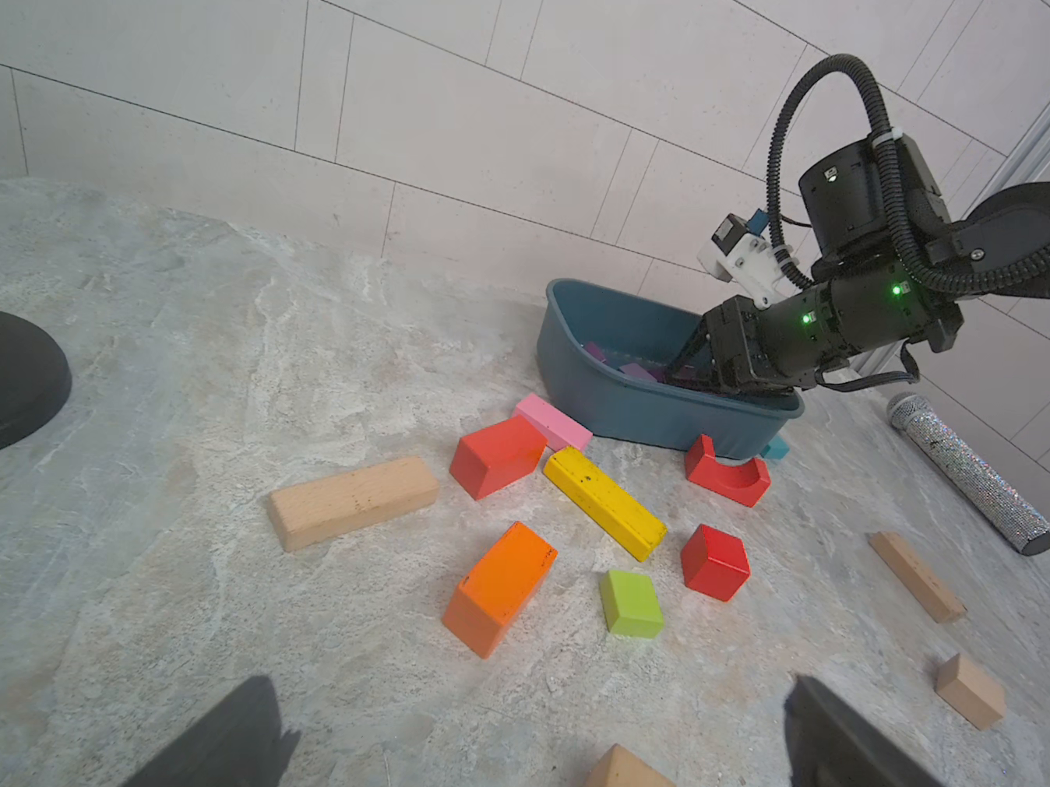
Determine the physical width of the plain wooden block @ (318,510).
~3.1 centimeters.
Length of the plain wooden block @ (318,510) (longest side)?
~9.2 centimeters.
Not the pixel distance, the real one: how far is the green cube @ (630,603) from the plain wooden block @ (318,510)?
~18.4 centimeters.
